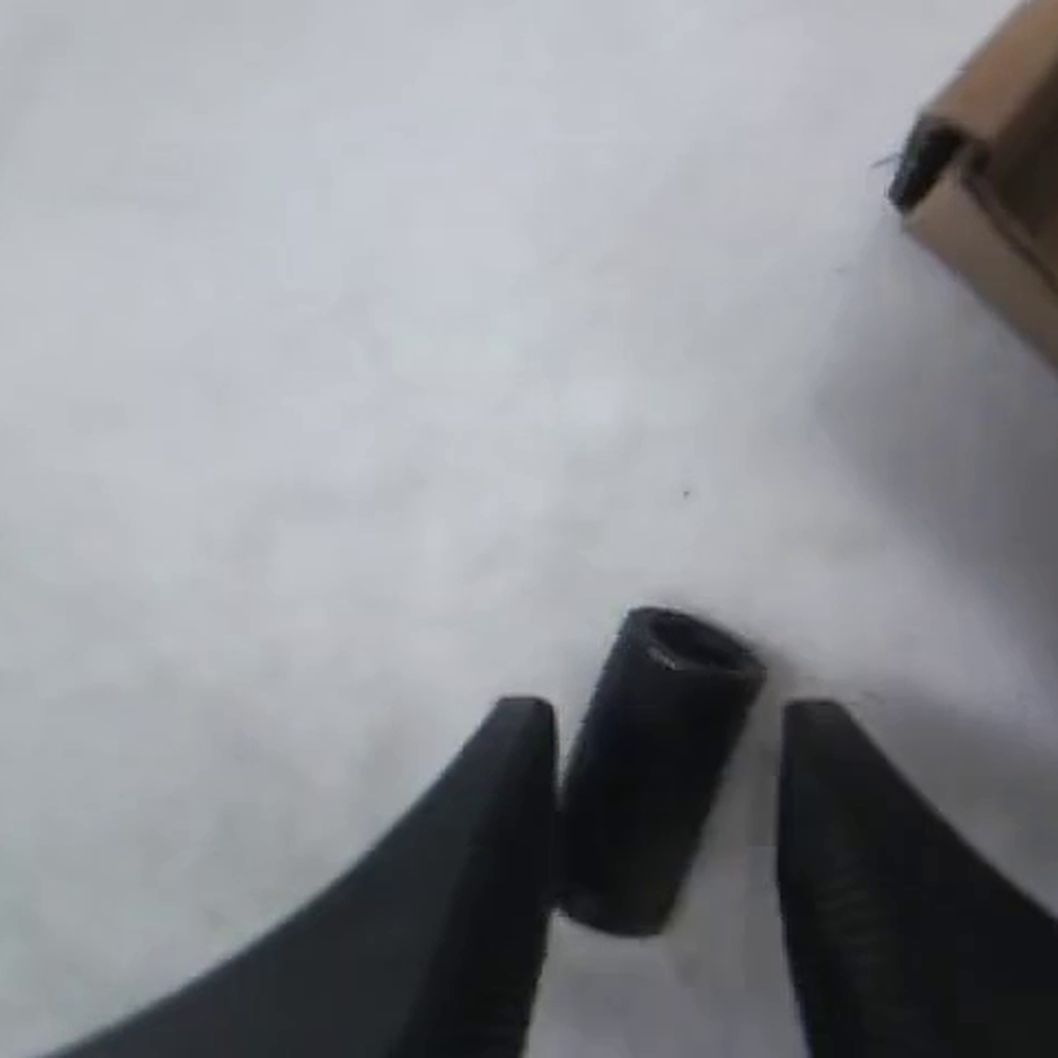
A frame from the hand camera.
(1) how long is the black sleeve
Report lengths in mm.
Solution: 36
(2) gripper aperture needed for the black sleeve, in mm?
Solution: 17
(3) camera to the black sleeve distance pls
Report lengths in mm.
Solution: 118
